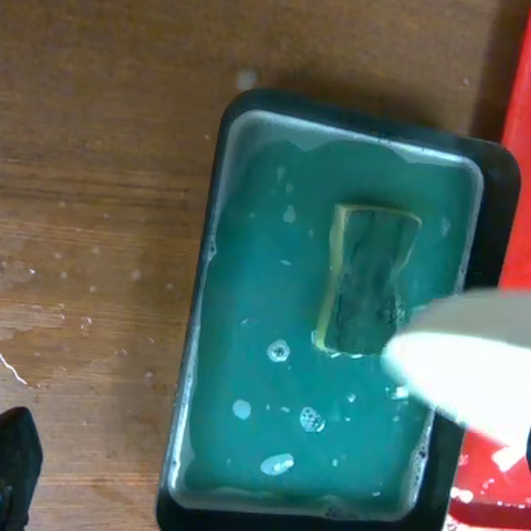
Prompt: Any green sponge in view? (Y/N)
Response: Y

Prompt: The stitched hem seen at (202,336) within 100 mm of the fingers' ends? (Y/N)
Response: No stitched hem in view, so I can't say.

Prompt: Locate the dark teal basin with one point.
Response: (218,286)

